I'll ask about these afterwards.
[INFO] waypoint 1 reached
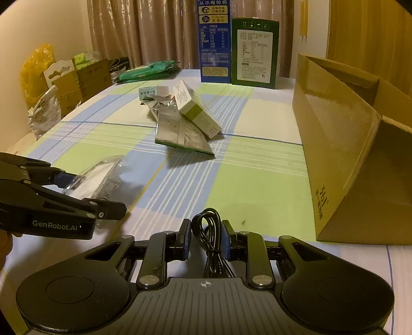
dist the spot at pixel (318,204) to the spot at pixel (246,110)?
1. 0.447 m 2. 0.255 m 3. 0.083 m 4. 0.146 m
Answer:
2. 0.255 m
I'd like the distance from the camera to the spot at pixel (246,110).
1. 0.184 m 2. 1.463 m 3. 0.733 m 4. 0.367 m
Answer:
4. 0.367 m
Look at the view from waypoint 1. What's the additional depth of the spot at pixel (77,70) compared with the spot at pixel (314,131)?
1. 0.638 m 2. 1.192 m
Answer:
1. 0.638 m
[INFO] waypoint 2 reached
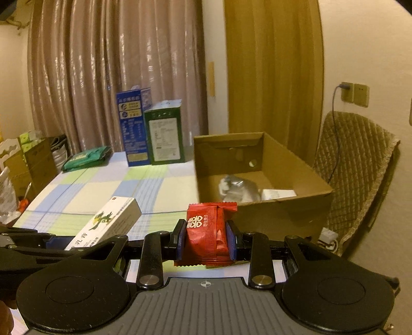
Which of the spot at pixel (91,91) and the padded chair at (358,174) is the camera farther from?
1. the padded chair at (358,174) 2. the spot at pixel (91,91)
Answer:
2. the spot at pixel (91,91)
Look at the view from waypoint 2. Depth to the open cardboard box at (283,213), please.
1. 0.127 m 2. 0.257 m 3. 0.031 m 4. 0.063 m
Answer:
2. 0.257 m
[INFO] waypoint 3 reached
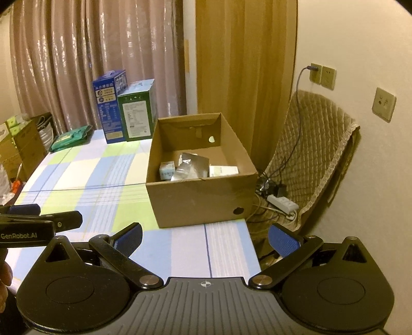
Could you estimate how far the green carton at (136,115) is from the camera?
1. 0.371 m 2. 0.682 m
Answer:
2. 0.682 m
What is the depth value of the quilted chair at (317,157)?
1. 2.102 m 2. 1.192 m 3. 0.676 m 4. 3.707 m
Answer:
3. 0.676 m
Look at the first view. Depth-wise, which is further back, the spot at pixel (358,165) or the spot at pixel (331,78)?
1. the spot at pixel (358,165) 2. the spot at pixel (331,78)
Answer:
2. the spot at pixel (331,78)
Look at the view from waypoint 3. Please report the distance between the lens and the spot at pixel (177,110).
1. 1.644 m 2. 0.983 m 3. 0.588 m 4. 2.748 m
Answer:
1. 1.644 m
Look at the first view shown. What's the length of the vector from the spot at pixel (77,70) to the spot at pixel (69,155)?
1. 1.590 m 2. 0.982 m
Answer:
2. 0.982 m
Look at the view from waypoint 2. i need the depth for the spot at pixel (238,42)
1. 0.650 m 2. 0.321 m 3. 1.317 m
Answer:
1. 0.650 m
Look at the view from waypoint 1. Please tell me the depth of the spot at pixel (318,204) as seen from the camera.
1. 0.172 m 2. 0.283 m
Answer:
1. 0.172 m
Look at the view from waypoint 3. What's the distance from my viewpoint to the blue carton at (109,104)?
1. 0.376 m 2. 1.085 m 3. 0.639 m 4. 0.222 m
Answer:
3. 0.639 m
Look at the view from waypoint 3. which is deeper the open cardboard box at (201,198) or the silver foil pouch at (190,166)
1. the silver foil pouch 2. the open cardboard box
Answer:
1. the silver foil pouch
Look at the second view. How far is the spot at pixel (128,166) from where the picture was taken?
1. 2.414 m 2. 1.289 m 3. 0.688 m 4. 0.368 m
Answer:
3. 0.688 m
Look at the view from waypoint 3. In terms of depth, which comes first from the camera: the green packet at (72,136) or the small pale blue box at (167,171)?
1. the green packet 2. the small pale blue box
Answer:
2. the small pale blue box
